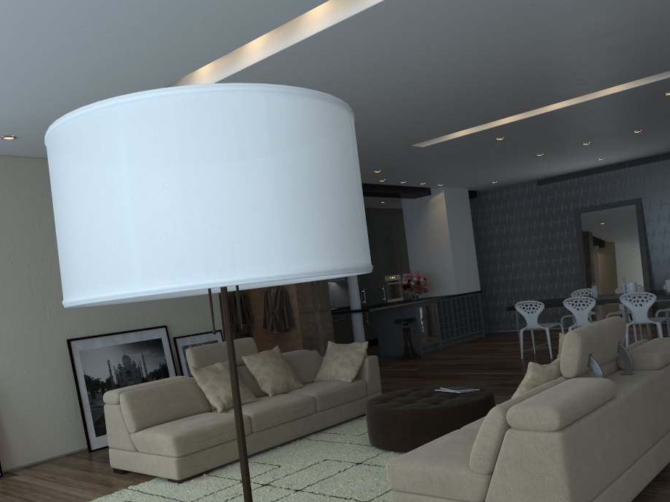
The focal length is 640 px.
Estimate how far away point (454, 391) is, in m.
5.327
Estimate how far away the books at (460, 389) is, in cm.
534.9
